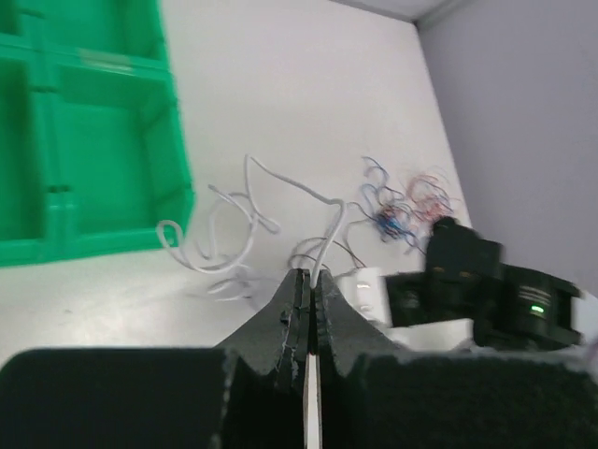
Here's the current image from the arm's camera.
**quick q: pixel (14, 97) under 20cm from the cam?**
Nope

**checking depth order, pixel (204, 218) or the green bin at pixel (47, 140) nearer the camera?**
The green bin at pixel (47, 140)

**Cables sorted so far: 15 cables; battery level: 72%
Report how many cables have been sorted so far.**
15 cables

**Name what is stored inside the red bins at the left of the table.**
The bins at the left are green, not red, and the ones in view look empty.

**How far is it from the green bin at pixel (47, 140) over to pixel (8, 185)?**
8.1cm

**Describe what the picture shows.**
A gripper's dark fingers hold a curled white strand over a white table with green bins on the left, tangled colored wires on the right and another black robotic device nearby.

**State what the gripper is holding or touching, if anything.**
A white cable or cord

